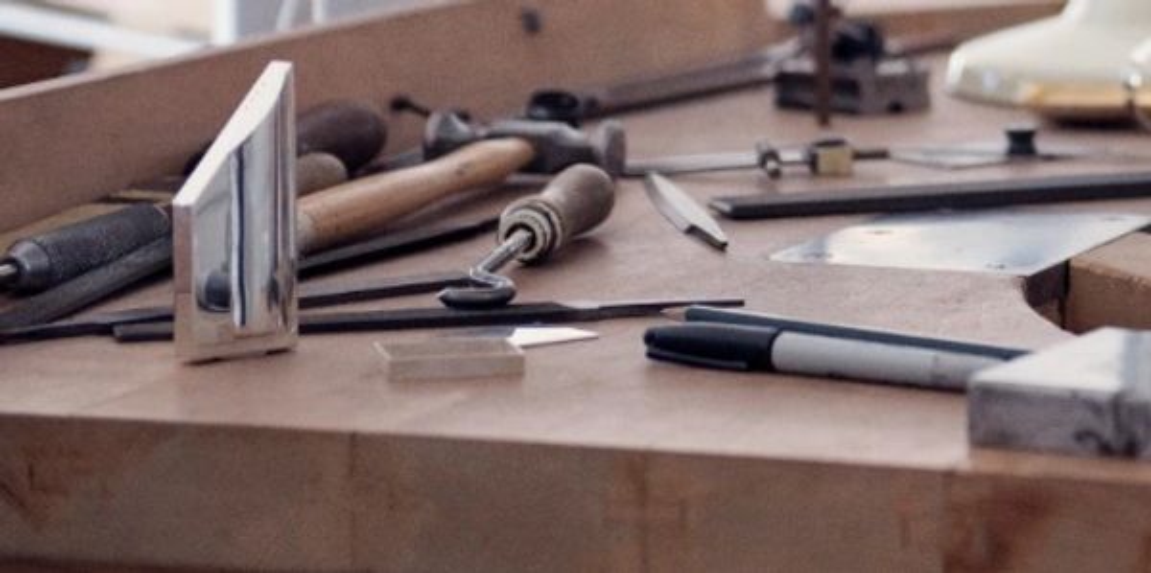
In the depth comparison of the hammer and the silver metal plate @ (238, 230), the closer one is the silver metal plate.
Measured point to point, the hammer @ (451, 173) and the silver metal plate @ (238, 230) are 0.3 metres apart.
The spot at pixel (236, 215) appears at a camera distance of 1.2 metres.
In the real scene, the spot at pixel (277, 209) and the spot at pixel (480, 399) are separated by 0.1 metres, point to point.
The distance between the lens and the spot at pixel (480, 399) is 1.2 metres.
